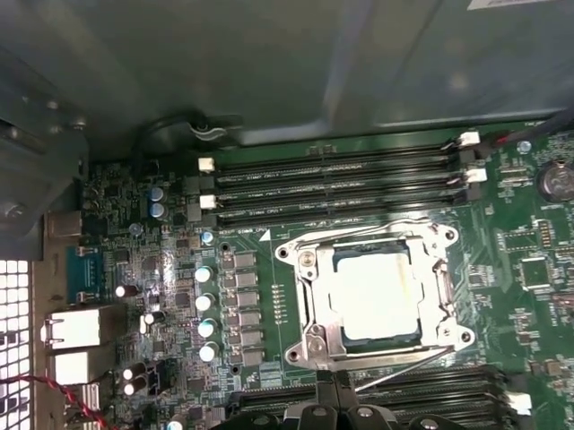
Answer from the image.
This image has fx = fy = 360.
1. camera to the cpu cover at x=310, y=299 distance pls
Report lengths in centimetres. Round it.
around 19 centimetres
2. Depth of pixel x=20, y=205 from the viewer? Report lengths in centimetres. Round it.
around 13 centimetres
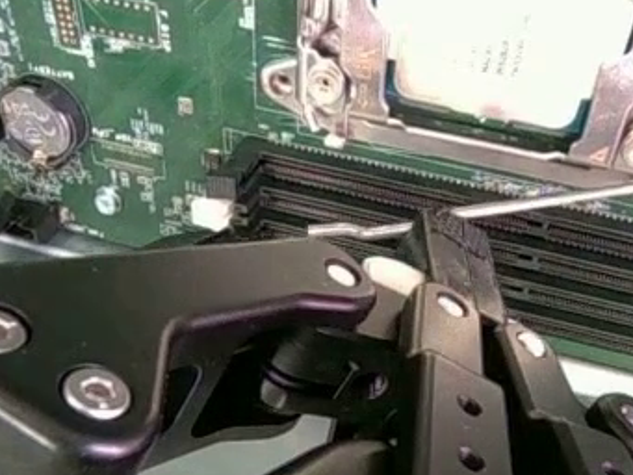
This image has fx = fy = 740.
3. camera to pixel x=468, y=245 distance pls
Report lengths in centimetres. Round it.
around 15 centimetres
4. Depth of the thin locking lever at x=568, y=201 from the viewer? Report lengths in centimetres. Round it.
around 17 centimetres
